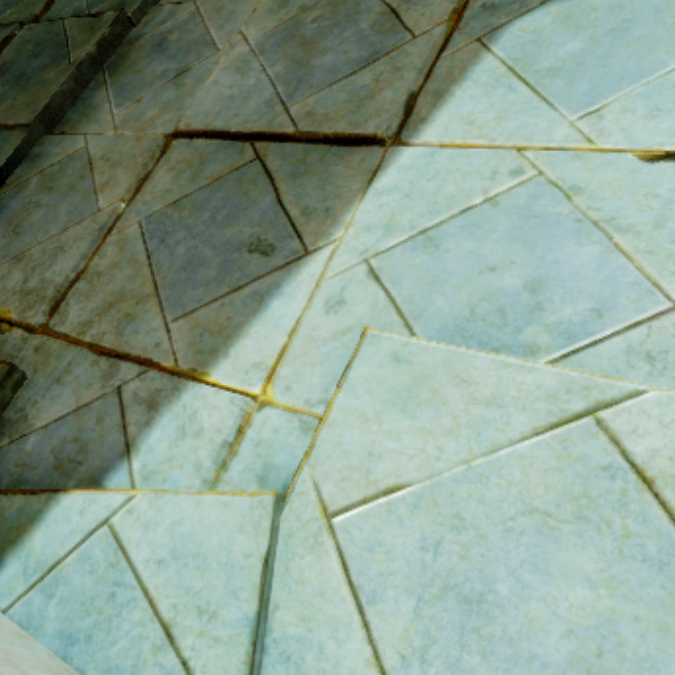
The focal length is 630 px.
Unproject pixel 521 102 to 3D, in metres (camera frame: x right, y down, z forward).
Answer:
(0.49, -0.65, 1.86)

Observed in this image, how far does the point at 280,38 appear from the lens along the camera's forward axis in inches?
94.3

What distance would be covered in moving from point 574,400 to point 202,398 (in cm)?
84

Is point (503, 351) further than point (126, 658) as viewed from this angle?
Yes

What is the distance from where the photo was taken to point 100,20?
114 inches

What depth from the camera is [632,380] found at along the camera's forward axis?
4.32 feet

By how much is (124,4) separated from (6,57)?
2.29ft

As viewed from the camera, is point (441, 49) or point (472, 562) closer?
point (472, 562)

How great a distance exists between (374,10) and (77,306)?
1477 millimetres

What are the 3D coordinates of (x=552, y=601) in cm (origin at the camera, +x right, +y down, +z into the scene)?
(34, 43, 107)

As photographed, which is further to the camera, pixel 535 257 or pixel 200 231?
pixel 200 231

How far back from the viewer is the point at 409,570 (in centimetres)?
116

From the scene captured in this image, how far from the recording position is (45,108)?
2611mm

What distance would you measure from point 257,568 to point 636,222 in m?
1.12

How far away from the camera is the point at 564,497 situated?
45.5 inches

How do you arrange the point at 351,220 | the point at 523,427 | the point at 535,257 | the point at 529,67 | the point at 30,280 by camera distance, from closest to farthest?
the point at 523,427
the point at 535,257
the point at 351,220
the point at 529,67
the point at 30,280

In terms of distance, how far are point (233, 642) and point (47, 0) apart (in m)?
3.59

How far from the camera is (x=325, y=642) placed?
1.12 m

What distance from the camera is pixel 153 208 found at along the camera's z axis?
2.11 meters

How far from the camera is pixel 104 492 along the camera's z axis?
140 cm

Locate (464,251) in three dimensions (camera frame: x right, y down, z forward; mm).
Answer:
(300, -210, 1614)

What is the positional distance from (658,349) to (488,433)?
38 cm

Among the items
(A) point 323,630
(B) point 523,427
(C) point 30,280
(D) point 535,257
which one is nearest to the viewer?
(A) point 323,630
